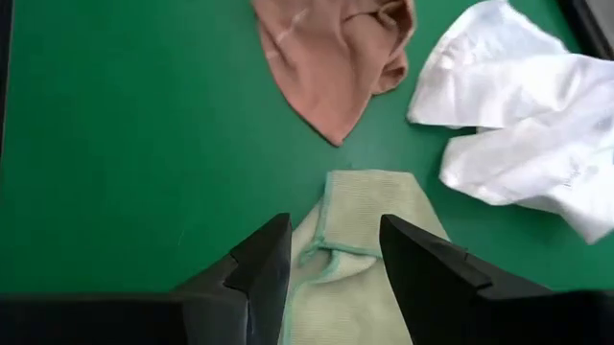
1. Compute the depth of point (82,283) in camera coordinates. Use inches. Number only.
12.1
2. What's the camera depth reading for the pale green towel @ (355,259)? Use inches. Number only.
10.6
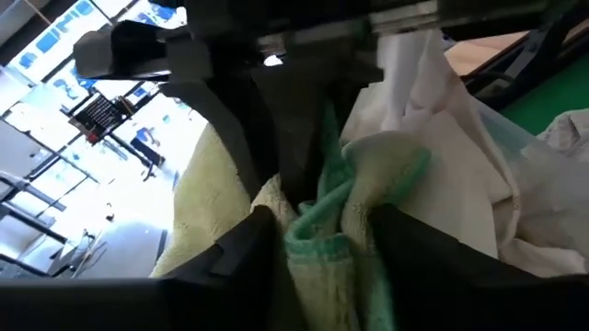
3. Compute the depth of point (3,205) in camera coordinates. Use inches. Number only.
124.7
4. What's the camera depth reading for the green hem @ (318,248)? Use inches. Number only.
3.5
